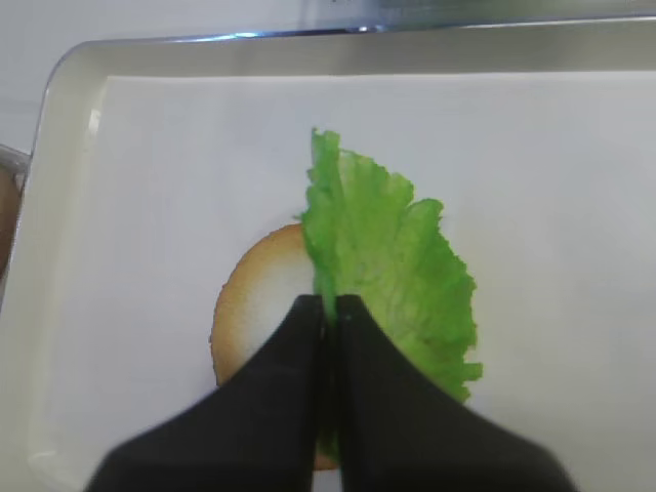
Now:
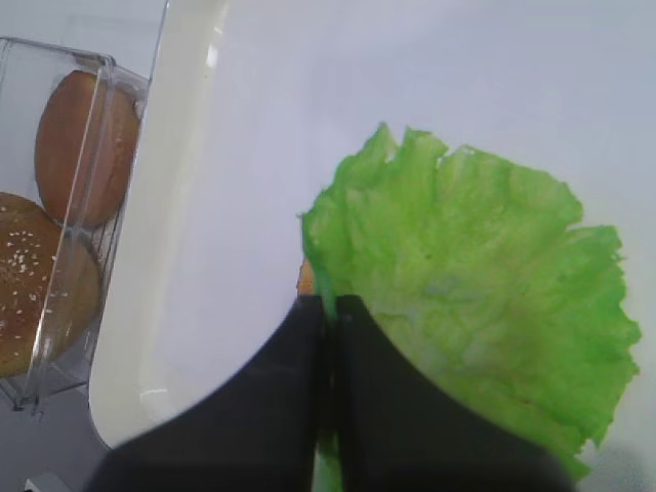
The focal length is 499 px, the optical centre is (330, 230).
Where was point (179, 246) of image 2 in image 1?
[65, 308]
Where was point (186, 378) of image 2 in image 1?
[76, 436]
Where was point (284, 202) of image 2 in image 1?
[165, 258]
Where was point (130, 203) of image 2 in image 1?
[13, 270]
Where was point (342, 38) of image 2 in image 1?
[209, 118]
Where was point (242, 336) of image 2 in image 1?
[131, 386]
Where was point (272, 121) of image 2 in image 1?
[151, 187]
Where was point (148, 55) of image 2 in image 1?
[27, 131]
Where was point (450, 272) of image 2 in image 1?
hidden
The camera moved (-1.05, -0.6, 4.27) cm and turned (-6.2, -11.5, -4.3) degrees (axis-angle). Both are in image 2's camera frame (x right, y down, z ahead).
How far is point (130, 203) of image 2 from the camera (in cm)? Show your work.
Same point in image 1: (13, 270)
Lens distortion: small
Without the rotation = (13, 270) rotated by (6.2, 11.5, 4.3) degrees = (139, 197)
Parallax in x = 139 − 130 = 9 px, too small to triangulate
Depth ≈ 26.2 cm
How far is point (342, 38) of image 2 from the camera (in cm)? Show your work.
Same point in image 1: (209, 118)
Lens distortion: small
Without the rotation = (209, 118) rotated by (6.2, 11.5, 4.3) degrees = (320, 58)
Parallax in x = 320 − 342 = -22 px
Pixels from centre = 320 − 330 = -10 px
Depth = (focal length × move right − pixels from centre × move ahead) / parallax = (499 × (-1.05) − (-10) × 4.27) / (-22) = (-523.95 − (-42.7)) / (-22) = -481.25 / (-22) = 21.9 cm
